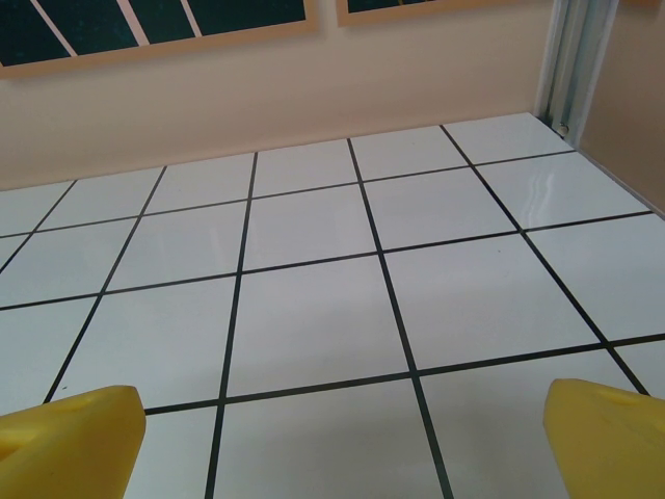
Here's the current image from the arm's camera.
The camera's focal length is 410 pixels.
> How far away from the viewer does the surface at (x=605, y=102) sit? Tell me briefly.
38.1 cm from the camera.
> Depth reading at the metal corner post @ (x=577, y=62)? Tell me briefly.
Approximately 40.2 cm.
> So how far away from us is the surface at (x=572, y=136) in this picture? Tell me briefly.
Depth: 43.3 cm.
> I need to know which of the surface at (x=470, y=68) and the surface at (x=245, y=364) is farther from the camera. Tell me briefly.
The more distant is the surface at (x=470, y=68).
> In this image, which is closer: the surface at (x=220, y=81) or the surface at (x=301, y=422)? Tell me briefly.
The surface at (x=301, y=422), by the look of it.
